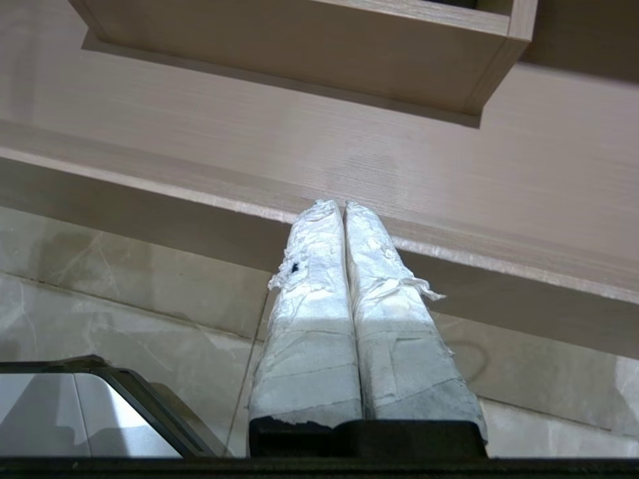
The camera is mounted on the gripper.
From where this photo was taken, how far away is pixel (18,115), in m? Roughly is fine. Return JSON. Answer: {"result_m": 0.45}
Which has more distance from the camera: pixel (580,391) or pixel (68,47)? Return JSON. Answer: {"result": "pixel (580,391)"}
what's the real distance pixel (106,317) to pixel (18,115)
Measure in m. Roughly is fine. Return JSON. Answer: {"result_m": 0.32}
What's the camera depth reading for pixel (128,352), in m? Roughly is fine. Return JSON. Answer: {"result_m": 0.63}
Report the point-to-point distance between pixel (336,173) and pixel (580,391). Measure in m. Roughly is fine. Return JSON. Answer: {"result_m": 0.49}
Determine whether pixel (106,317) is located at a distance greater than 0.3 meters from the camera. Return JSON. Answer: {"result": true}
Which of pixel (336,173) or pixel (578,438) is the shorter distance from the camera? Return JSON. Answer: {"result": "pixel (336,173)"}
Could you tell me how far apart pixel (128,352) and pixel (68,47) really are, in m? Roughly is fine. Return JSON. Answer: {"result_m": 0.42}
